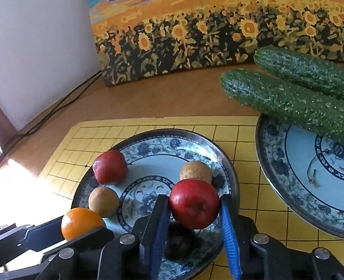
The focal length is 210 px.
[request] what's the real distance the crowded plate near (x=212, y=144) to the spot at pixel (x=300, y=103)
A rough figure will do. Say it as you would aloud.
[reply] eight centimetres
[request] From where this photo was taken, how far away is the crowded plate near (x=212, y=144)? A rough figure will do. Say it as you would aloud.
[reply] seventeen centimetres
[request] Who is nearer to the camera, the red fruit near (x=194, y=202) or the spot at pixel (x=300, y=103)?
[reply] the red fruit near (x=194, y=202)
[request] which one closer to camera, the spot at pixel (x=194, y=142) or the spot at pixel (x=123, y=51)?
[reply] the spot at pixel (x=194, y=142)
